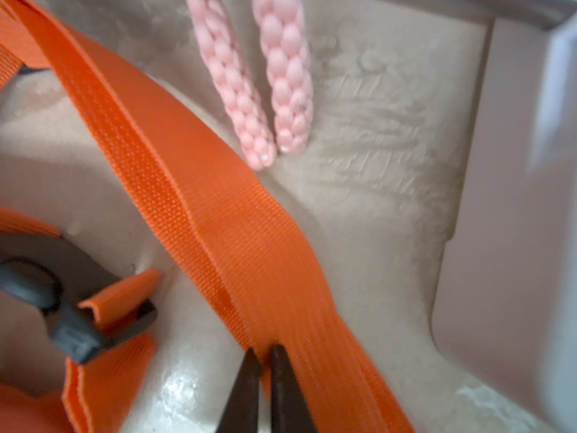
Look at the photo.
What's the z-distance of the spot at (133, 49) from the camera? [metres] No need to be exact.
about 0.11 metres
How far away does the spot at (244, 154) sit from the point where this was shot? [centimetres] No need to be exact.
about 11 centimetres
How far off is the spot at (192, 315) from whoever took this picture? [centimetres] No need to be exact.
about 11 centimetres
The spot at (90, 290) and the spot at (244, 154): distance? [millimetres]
about 72 millimetres
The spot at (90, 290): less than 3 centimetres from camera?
no
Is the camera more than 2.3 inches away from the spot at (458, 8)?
yes
